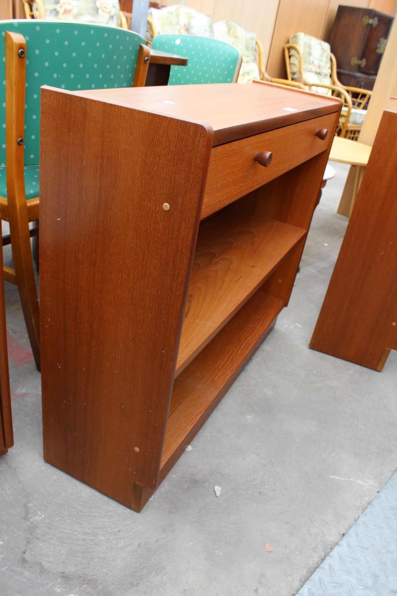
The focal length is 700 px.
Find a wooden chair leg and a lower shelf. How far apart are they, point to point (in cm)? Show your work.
Wooden chair leg: at (26, 283), depth ≈ 165.1 cm
Lower shelf: at (215, 373), depth ≈ 173.1 cm
Difference across the image ≈ 49.9 cm
Depth difference = 173.1 - 165.1 = 8.0 cm
Total distance = √(difference across the image² + depth difference²) = √(49.9² + 8.0²) = 50.5 cm
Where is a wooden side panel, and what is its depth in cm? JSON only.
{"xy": [114, 282], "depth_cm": 125.2}
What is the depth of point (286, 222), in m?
2.05
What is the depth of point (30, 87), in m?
1.47
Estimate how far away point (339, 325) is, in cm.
206.3
